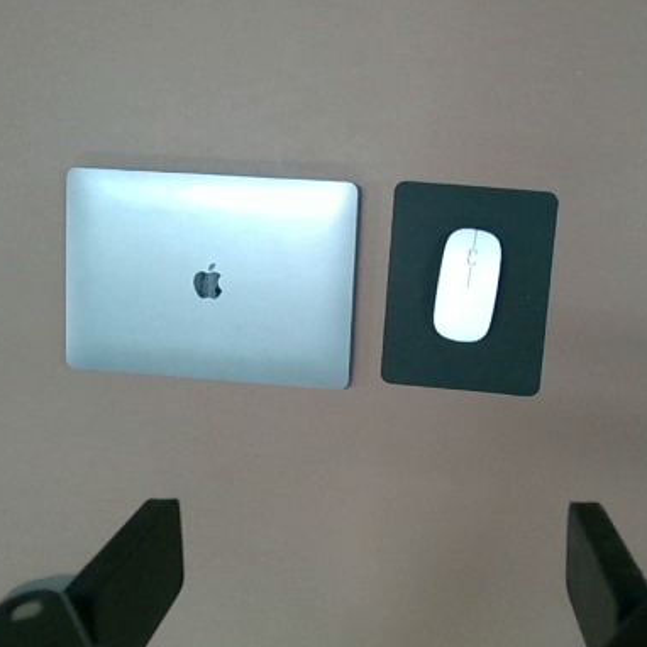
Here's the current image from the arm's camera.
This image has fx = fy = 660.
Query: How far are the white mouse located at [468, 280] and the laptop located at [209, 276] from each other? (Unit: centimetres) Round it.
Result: About 27cm.
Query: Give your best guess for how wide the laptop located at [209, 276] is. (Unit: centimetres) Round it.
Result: About 21cm.
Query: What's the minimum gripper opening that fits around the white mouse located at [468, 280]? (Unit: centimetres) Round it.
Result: About 6cm.
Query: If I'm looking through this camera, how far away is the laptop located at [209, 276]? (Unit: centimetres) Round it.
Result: About 68cm.
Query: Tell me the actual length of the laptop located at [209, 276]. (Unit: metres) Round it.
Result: About 0.30m.
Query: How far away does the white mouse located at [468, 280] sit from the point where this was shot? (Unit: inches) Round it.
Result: About 26in.
